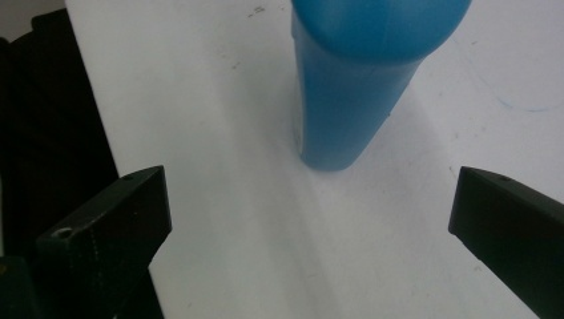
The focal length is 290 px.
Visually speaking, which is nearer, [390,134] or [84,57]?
[390,134]

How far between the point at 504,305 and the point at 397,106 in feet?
0.516

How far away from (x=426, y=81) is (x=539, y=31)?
10.6 centimetres

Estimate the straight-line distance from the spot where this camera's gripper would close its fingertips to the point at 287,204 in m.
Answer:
0.108

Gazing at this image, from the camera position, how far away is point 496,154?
21.8cm

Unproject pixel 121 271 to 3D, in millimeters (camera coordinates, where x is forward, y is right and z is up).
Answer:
(70, -39, -27)

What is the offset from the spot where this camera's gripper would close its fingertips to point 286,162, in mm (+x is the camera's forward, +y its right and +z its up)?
(112, -4, 6)

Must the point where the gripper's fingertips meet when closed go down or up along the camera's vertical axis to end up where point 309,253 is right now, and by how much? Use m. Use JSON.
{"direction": "down", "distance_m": 0.059}

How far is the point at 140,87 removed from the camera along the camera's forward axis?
24.6 centimetres

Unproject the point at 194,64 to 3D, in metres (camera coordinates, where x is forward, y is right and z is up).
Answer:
(0.247, -0.074, 0.082)

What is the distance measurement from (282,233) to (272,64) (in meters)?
0.139

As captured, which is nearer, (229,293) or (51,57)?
(229,293)

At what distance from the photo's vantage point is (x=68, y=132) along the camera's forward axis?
377 mm

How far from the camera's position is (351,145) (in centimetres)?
15.0

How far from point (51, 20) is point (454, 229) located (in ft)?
1.677

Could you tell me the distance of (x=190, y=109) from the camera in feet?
0.782

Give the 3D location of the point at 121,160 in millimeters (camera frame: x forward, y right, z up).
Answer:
(232, -129, 0)

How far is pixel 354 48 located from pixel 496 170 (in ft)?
0.675

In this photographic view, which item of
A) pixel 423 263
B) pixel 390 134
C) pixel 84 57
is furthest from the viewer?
pixel 84 57

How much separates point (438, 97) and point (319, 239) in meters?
0.147

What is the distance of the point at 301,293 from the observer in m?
0.204

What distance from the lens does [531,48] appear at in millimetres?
236

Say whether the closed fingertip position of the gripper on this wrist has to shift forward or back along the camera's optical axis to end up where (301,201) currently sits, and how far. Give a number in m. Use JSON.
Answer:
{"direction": "forward", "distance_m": 0.105}

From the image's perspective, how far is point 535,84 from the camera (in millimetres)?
229

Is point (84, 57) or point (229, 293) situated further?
point (84, 57)

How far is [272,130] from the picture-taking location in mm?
231

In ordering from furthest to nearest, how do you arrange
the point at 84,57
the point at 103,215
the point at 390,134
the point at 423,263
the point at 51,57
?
the point at 51,57
the point at 84,57
the point at 390,134
the point at 423,263
the point at 103,215
